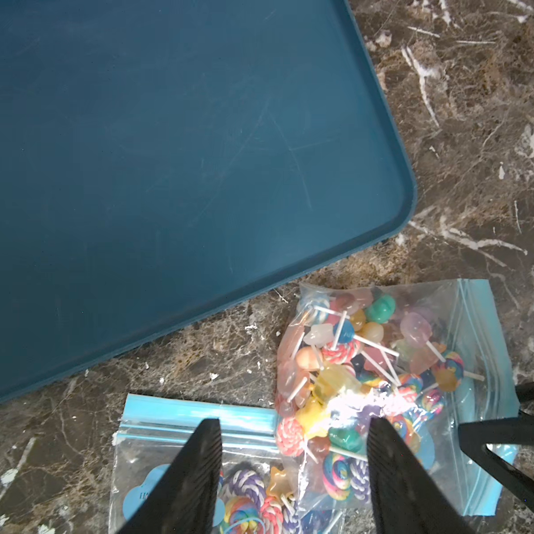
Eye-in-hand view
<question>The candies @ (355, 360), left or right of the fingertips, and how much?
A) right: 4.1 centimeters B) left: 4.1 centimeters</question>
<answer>A)</answer>
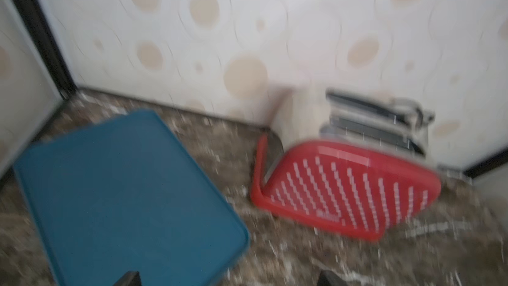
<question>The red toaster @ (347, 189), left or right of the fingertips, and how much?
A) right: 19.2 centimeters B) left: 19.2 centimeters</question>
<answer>A)</answer>
